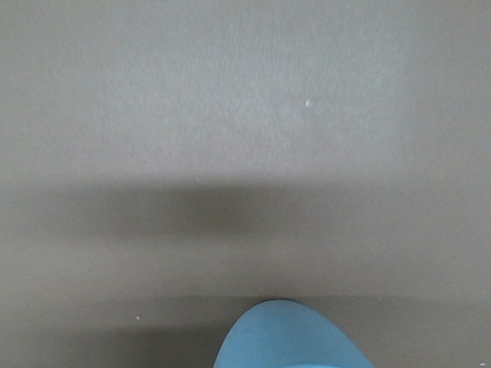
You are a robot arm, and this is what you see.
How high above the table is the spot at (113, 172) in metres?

0.000 meters

